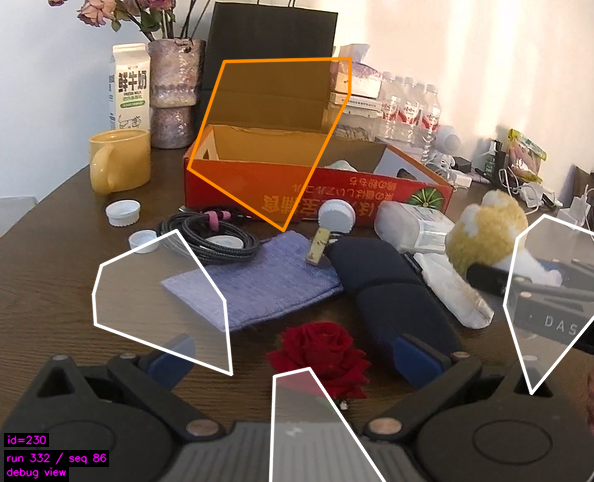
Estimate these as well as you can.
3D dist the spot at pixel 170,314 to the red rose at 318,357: 4.6 inches.
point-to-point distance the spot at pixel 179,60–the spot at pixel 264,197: 16.3 inches.
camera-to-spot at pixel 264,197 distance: 13.5 inches.
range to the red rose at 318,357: 6.5 inches.
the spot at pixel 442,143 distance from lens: 29.0 inches.
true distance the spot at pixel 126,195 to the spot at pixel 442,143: 29.1 inches.
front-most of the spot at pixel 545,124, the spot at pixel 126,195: The spot at pixel 126,195.
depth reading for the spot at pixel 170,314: 8.4 inches.
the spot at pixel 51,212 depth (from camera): 12.7 inches.
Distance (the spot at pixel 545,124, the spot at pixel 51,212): 52.7 inches.
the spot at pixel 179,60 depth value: 20.4 inches.
